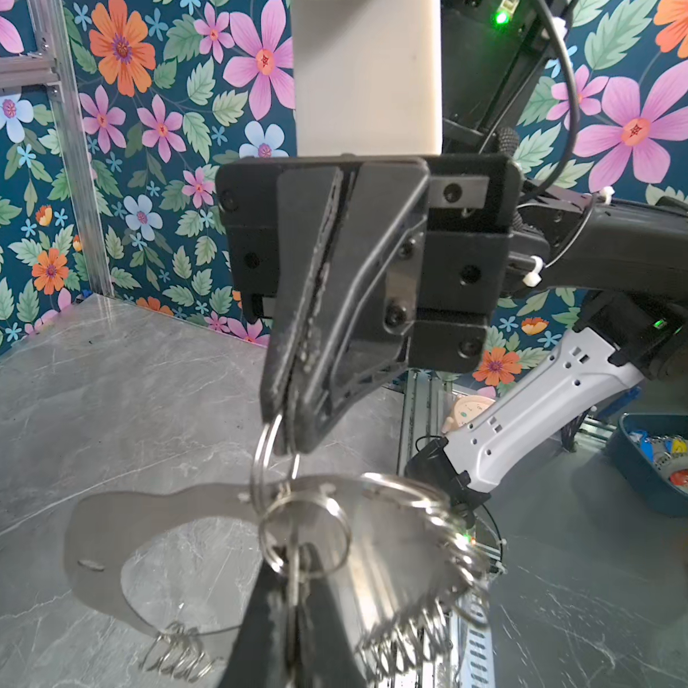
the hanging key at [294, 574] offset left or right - Right by 0.001 m
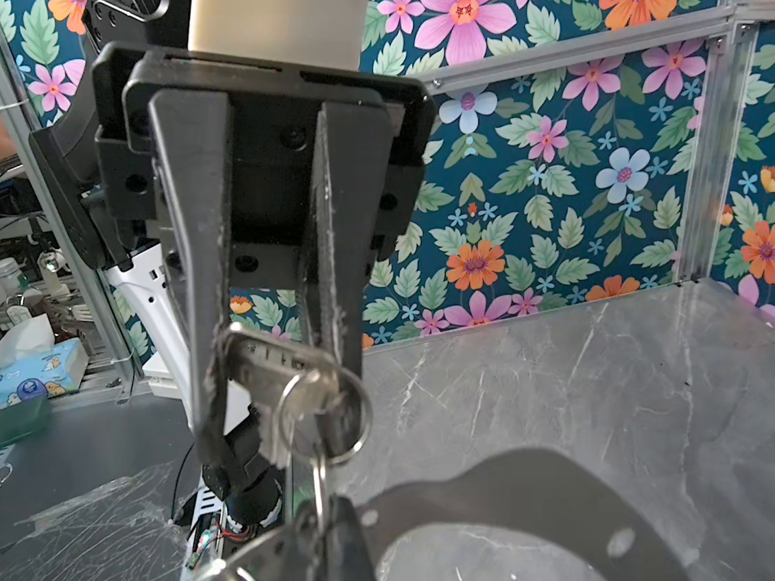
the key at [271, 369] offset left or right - Left by 0.009 m
